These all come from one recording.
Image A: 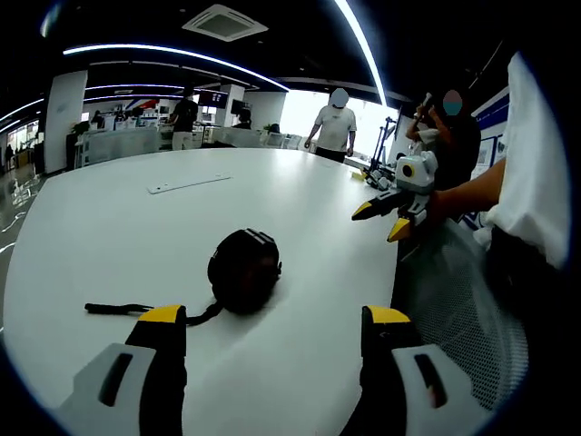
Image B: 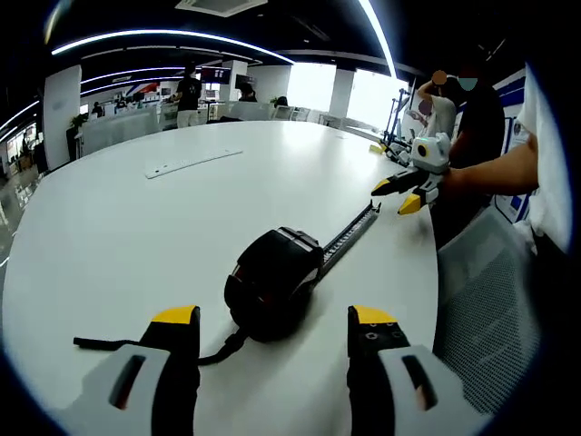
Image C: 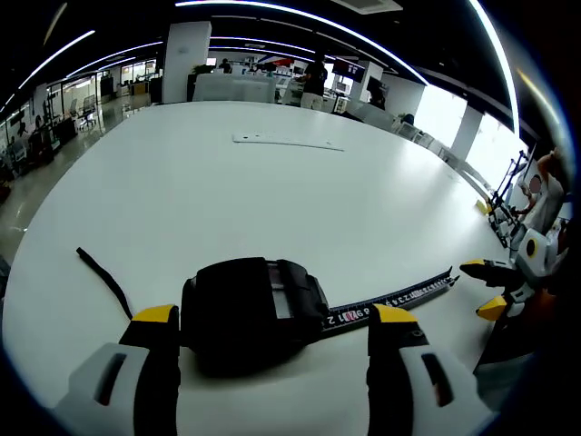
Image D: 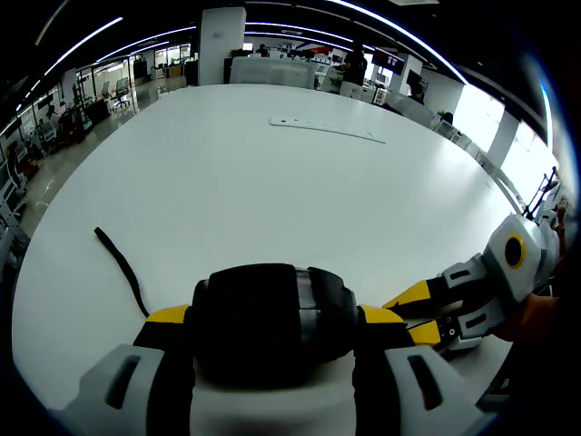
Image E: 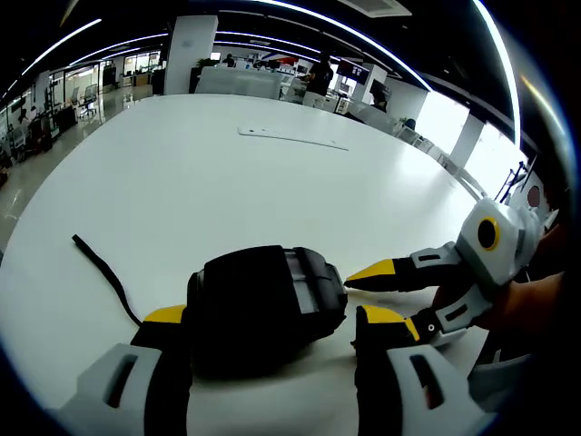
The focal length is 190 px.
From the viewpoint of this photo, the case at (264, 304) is 0.07 metres away.
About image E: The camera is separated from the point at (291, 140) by 0.42 metres.
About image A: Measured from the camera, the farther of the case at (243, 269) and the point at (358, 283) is the point at (358, 283).
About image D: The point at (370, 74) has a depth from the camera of 2.56 metres.
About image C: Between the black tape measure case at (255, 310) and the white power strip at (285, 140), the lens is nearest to the black tape measure case.
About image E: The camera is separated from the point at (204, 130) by 0.37 metres.
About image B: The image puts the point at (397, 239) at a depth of 0.30 metres.
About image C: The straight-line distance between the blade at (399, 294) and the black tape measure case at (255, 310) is 0.18 metres.
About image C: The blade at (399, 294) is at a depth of 0.17 metres.
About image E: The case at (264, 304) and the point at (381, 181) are 0.42 metres apart.
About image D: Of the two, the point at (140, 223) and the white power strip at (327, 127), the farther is the white power strip at (327, 127).
